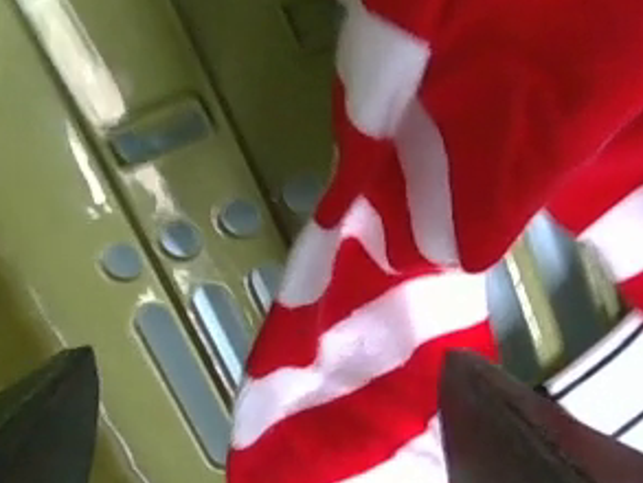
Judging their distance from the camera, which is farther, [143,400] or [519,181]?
[143,400]

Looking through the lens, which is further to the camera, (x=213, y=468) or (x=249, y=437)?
(x=213, y=468)

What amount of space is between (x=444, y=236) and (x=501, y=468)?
0.127 feet

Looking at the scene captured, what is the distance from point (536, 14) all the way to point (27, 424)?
85mm

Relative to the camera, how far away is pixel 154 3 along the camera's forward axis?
181 millimetres

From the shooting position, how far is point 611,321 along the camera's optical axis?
0.195 meters

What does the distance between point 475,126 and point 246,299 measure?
9.3 centimetres

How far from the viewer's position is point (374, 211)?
0.141 meters

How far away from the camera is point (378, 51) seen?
0.127 m

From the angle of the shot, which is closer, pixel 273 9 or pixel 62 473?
pixel 62 473

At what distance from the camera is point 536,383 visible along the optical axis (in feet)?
0.664

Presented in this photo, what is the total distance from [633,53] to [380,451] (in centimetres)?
9.1

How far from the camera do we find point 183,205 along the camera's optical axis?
197 millimetres

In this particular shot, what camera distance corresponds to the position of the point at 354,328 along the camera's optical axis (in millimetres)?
158

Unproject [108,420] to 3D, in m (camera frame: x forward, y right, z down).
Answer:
(0.218, -0.056, 0.047)

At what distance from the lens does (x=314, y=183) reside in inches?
7.58

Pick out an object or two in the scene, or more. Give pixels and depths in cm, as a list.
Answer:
- red-and-white sock [376, 328]: 16.0 cm

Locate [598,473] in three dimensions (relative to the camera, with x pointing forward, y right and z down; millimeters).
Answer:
(89, 28, 24)
